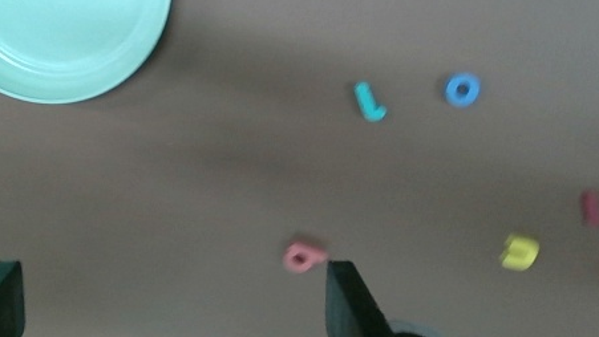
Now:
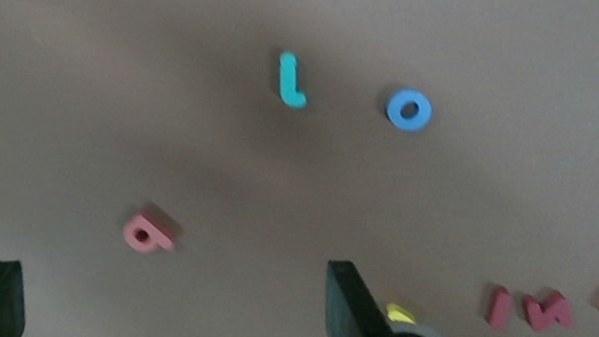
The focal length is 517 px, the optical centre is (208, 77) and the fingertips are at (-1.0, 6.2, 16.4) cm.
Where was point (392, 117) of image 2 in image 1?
[451, 100]
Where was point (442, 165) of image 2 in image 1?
[503, 119]
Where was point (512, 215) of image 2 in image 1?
[572, 137]
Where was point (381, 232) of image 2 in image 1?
[479, 185]
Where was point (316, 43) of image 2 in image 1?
[377, 68]
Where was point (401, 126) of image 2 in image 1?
[460, 104]
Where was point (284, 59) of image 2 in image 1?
[359, 88]
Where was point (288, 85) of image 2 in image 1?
[368, 106]
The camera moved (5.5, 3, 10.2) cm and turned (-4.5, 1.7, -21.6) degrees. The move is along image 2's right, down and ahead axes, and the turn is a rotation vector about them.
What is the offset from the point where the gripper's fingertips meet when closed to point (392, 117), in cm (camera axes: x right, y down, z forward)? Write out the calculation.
Same point in image 1: (451, 100)
Lens distortion: small, but there's too little parallax to triangulate reliably
Depth by eye ~ 30.7 cm
Right of the camera = (x - centre x) * depth / focal length = (392 - 208) * 30.7 / 517 = 10.9 cm
Down from the camera = (y - centre y) * depth / focal length = (117 - 77) * 30.7 / 517 = 2.4 cm
From the fingertips = (right, down, depth) - fingertips = (10.9, 2.4, 30.7) - (-1.0, 6.2, 16.4) = (11.9, -3.8, 14.3) cm
Between the fingers? no
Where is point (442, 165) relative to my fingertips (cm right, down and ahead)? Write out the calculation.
Same point in image 1: (503, 119)
Lens distortion: small, but there's too little parallax to triangulate reliably
Depth by eye ~ 31.6 cm
Right of the camera = (x - centre x) * depth / focal length = (442 - 208) * 31.6 / 517 = 14.3 cm
Down from the camera = (y - centre y) * depth / focal length = (165 - 77) * 31.6 / 517 = 5.4 cm
From the fingertips = (right, down, depth) - fingertips = (14.3, 5.4, 31.6) - (-1.0, 6.2, 16.4) = (15.3, -0.8, 15.2) cm
Between the fingers? no
